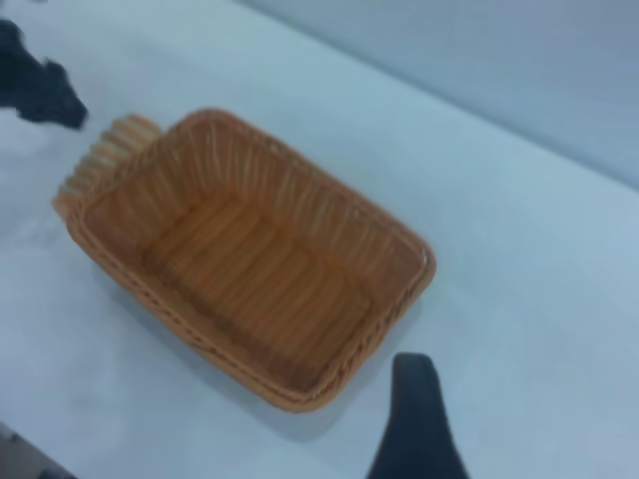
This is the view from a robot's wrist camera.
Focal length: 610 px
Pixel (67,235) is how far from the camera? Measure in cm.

64.8

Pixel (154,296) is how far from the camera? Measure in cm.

51.9

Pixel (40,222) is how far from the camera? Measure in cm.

65.5

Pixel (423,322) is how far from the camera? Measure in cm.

61.7

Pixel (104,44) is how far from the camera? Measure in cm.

79.7

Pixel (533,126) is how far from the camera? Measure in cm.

74.5

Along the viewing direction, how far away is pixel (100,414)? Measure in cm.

55.4

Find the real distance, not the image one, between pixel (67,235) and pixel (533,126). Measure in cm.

55.4

